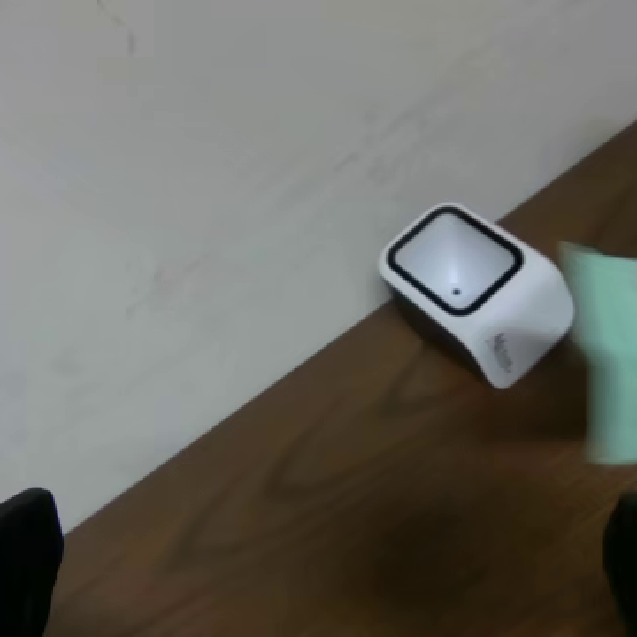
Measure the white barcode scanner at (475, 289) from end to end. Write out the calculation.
Actual size ≈ 13.9 cm
Edge pixels: (400, 234), (553, 346)
Apparent size = √((553 - 400)² + (346 - 234)²) = 190 px
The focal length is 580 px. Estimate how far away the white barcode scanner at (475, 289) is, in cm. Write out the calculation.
Depth = focal length × actual size / apparent size = 580 × 13.9 / 190 = 42.4 cm
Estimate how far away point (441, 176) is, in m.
0.497
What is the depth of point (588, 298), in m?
0.211
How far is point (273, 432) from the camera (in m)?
0.486
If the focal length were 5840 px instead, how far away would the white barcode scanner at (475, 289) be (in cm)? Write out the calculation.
Depth = focal length × actual size / apparent size = 5840 × 13.9 / 190 = 427.2 cm
